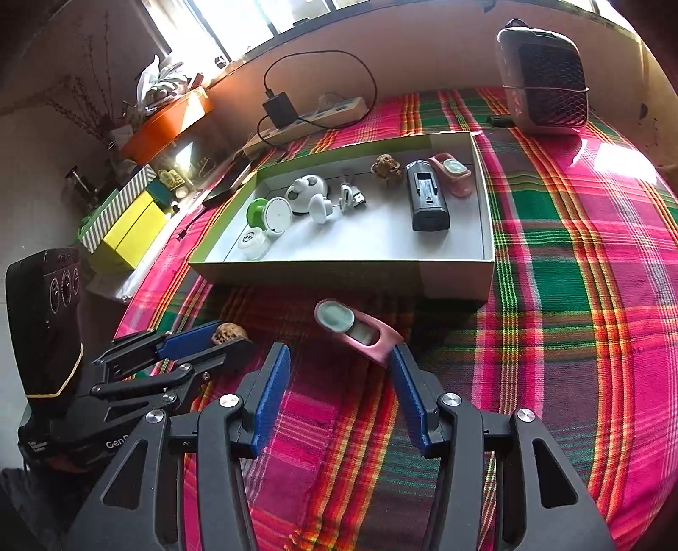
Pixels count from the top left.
Roughly how much farther back than the spot at pixel (525, 348) is the spot at pixel (234, 388)? Use cm. Answer: 5.5
Roughly how much farther back than the spot at pixel (208, 308) is the spot at pixel (282, 131)? Use cm. Answer: 19.6
Roughly how much farther back than the spot at pixel (470, 385) is the spot at pixel (505, 152)? Use cm. Answer: 8.6
Quick one: depth of the spot at pixel (319, 289)? Use cm. Answer: 17.4
Based on this photo, what's the distance between the spot at pixel (525, 348) and the spot at pixel (505, 152)? Use cm. Answer: 20.0
Please determine how far apart the spot at pixel (319, 289) and the spot at pixel (234, 388) are. Use cm. Answer: 9.1
